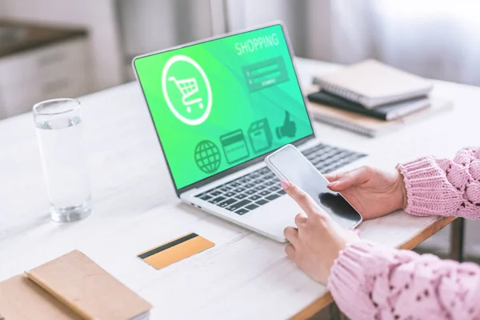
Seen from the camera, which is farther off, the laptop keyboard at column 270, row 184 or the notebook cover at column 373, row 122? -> The notebook cover is deeper.
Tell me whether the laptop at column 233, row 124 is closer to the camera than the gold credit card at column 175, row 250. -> no
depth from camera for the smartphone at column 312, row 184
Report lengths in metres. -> Somewhere near 1.289 m.
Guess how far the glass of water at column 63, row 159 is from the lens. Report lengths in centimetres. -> The glass of water at column 63, row 159 sits about 132.7 cm away.
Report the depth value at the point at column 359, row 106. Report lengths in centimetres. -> The depth is 162.5 cm.
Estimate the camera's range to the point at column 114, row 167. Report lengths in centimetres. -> It's roughly 148.7 cm from the lens.
